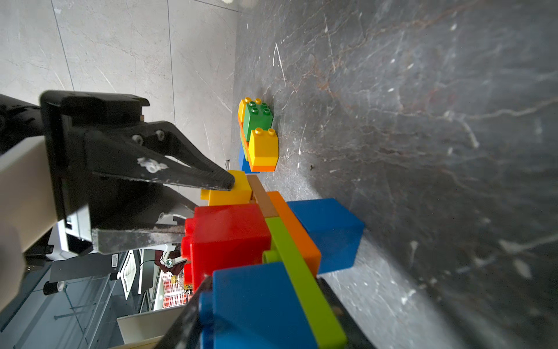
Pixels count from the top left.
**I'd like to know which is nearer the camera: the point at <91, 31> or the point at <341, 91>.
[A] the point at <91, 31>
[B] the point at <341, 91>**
[B] the point at <341, 91>

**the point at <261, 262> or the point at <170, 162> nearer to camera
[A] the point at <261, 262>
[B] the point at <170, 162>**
[A] the point at <261, 262>

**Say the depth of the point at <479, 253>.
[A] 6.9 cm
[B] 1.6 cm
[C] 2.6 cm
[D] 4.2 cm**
[A] 6.9 cm

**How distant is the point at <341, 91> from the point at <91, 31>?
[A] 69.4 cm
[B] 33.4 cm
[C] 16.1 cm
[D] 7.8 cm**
[A] 69.4 cm

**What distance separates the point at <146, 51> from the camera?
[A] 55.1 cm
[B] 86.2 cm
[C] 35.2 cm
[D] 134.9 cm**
[A] 55.1 cm

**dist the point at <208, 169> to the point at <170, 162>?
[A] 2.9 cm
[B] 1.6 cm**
[A] 2.9 cm

